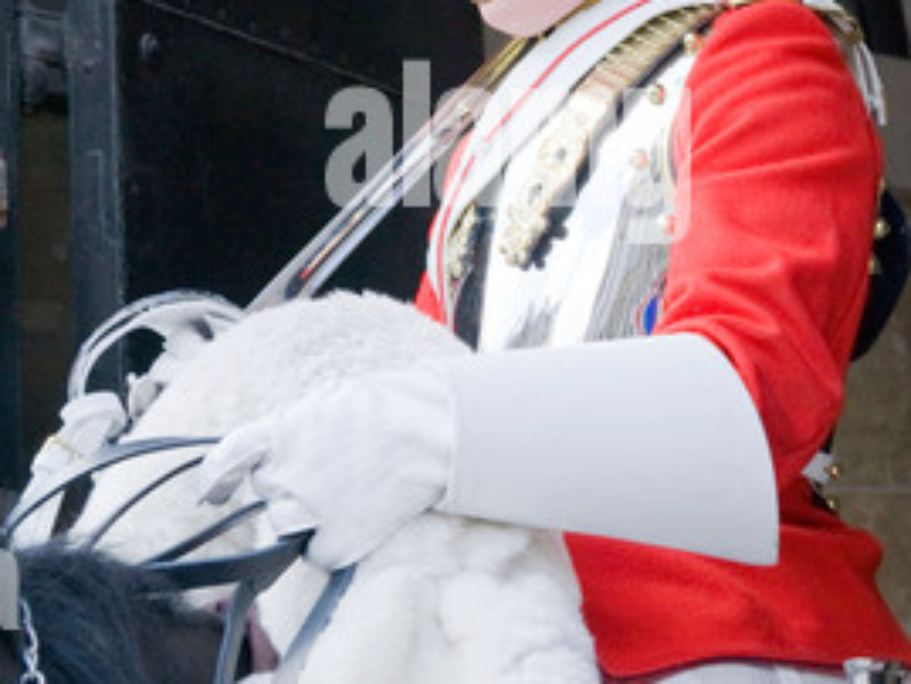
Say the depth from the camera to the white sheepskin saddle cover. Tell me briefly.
Maybe 9.3 ft.

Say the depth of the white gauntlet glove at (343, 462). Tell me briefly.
Maybe 9.4 ft.

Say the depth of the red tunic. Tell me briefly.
Maybe 10.1 ft.

